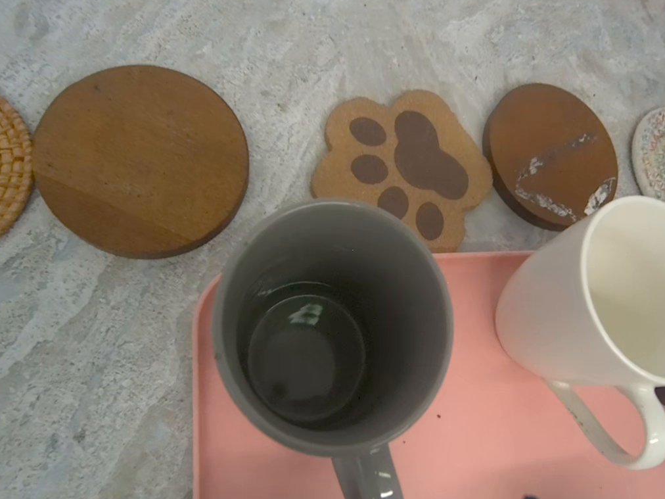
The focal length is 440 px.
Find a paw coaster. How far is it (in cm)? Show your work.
Pixel: (405, 162)
Edge pixels: (326, 122), (485, 196)
Size in pixels = √((485 - 326)² + (196 - 122)²) = 175 px
Physical size ≈ 11.5 cm
Depth = focal length × physical size / size in pixels = 440 × 11.5 / 175 = 28.9 cm
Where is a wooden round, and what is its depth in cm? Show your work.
Pixel: (142, 154)
Edge pixels: (141, 65), (141, 258)
Size in pixels = 258 - 65 = 193 px
Physical size ≈ 10.8 cm
Depth = focal length × physical size / size in pixels = 440 × 10.8 / 193 = 24.6 cm
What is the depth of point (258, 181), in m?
0.27
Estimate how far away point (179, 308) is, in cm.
23.8
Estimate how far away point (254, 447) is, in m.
0.23
